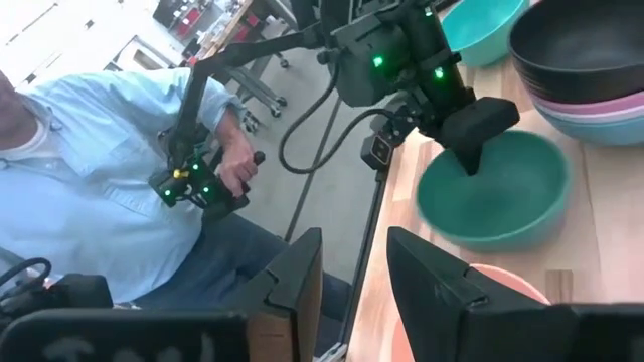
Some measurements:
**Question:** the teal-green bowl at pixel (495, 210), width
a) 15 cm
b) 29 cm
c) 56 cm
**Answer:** a)

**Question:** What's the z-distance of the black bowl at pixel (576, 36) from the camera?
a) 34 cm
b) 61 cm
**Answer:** a)

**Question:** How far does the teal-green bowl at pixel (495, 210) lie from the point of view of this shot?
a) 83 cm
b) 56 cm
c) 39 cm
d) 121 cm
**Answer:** c)

